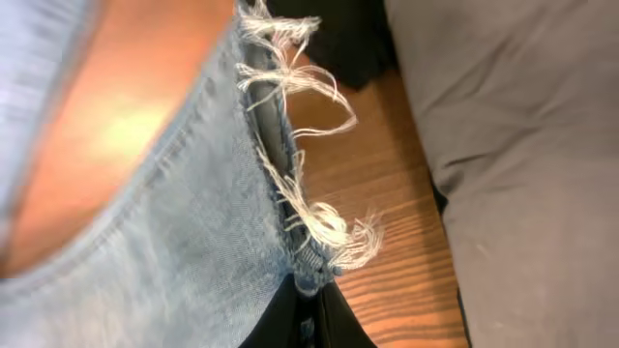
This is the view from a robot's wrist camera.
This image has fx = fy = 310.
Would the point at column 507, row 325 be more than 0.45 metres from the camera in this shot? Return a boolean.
false
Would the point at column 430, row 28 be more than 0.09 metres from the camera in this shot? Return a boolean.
true
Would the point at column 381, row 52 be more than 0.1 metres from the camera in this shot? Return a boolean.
true
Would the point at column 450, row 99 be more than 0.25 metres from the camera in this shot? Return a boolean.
false
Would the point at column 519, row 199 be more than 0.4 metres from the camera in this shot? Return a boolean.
false
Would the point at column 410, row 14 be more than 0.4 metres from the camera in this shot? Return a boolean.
false
